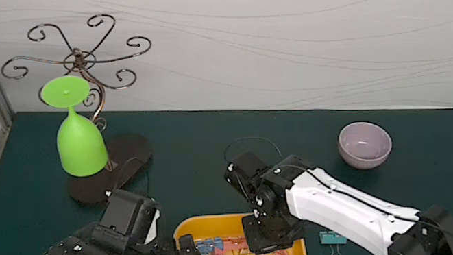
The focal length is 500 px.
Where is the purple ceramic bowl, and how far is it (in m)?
(364, 144), 1.147 m
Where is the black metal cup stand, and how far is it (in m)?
(127, 155), 1.139 m
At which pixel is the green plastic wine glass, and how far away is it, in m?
(83, 151), 0.870 m
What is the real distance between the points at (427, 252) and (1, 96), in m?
1.005
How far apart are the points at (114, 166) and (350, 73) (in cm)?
59.9
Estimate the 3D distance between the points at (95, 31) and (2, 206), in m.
0.436
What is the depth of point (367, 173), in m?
1.124
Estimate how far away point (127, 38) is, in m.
0.902
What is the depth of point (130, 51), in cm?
89.1
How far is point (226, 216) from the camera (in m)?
0.963
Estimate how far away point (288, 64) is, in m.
1.187
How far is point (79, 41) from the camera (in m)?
0.914
